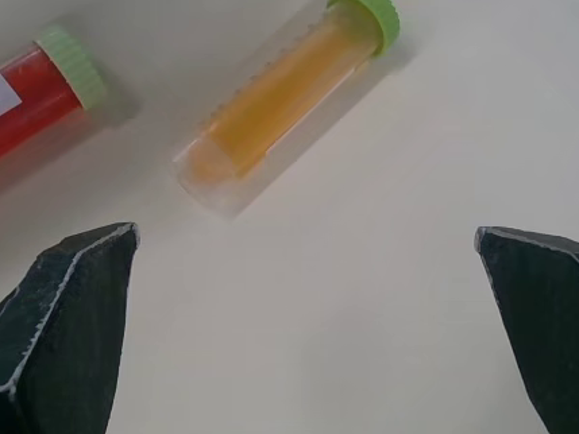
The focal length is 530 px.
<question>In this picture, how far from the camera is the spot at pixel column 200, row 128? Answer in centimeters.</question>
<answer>22.7 cm</answer>
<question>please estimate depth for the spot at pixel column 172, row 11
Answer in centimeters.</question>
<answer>24.1 cm</answer>
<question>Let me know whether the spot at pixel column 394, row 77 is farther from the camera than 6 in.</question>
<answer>yes</answer>
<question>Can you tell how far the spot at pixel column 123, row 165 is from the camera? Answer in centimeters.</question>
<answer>21.7 cm</answer>
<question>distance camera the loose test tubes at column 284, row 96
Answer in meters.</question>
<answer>0.224 m</answer>
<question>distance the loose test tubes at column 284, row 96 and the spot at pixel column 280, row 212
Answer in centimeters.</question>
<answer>4.9 cm</answer>
